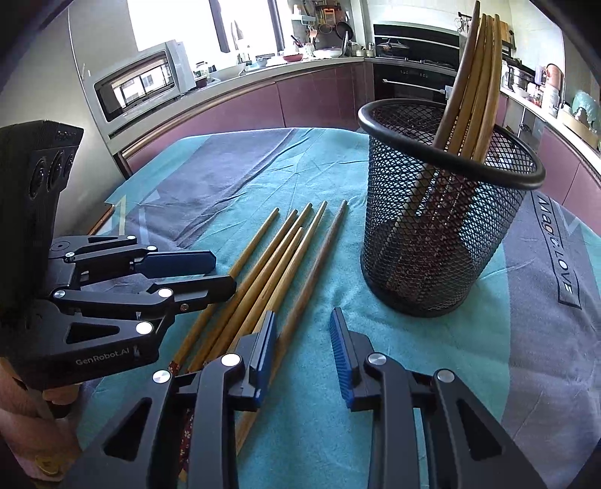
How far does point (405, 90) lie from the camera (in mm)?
1457

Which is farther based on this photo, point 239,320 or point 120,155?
point 120,155

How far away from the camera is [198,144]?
1.063ft

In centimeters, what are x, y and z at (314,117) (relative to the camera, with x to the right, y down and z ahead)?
(7.3, -81.2, 113.8)

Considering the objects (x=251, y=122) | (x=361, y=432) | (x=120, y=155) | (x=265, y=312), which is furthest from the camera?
(x=251, y=122)

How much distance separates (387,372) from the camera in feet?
0.225

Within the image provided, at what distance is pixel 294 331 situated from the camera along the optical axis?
118 mm

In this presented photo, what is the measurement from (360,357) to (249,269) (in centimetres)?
9.3

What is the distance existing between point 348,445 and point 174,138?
2.332 feet

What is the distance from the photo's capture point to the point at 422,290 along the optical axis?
0.326ft

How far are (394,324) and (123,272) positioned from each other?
0.538ft

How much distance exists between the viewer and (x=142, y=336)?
0.068 metres

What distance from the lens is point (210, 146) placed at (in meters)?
0.303

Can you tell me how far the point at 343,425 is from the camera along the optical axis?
0.084 m

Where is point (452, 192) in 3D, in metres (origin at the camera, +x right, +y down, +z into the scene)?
(0.050, -0.022, 0.062)

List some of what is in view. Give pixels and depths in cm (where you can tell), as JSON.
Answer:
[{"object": "microwave", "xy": [143, 83]}, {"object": "chopsticks", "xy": [286, 256], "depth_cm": 14.7}, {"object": "mesh cup", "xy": [440, 241]}]

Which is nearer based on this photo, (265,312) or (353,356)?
(353,356)

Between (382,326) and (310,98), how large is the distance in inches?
50.79
